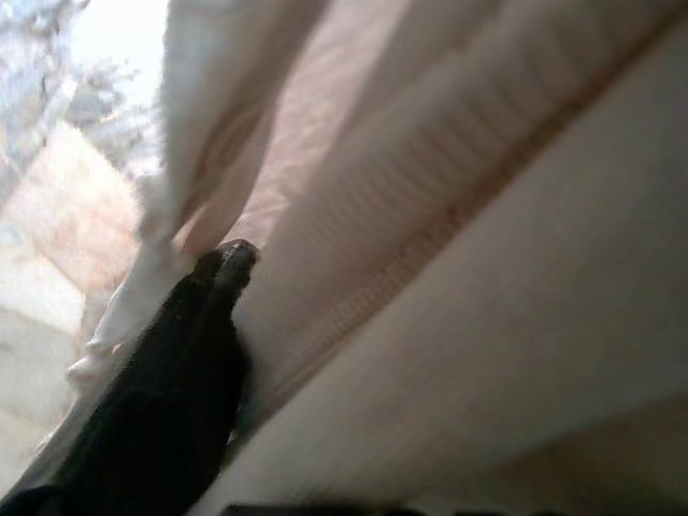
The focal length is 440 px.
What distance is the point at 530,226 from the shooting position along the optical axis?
0.206ft

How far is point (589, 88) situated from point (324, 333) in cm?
5.3

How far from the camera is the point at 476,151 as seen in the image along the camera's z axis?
0.234ft

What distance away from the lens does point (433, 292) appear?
6.6 centimetres

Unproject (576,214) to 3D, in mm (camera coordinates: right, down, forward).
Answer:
(33, -5, 60)

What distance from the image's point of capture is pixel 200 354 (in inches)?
2.51

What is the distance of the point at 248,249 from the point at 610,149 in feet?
0.19

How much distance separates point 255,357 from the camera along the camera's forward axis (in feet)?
0.22

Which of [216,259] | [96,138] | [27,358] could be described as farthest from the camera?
[96,138]

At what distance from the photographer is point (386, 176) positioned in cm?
6.9

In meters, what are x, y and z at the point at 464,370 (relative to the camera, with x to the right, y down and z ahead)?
(0.017, 0.016, 0.061)

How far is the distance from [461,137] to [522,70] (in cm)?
1.3

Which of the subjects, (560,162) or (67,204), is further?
(67,204)

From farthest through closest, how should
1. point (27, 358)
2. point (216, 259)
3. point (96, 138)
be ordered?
1. point (96, 138)
2. point (27, 358)
3. point (216, 259)

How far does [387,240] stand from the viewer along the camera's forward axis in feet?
0.22

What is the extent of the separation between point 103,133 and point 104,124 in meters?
0.03

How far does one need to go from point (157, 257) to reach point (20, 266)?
738 mm

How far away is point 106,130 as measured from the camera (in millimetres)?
849

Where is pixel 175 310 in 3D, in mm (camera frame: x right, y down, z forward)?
(-26, 9, 69)

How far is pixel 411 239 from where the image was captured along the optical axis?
0.07 meters

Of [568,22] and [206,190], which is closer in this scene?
[568,22]

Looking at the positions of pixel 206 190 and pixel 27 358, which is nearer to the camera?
pixel 206 190

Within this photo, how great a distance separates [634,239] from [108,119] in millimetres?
982
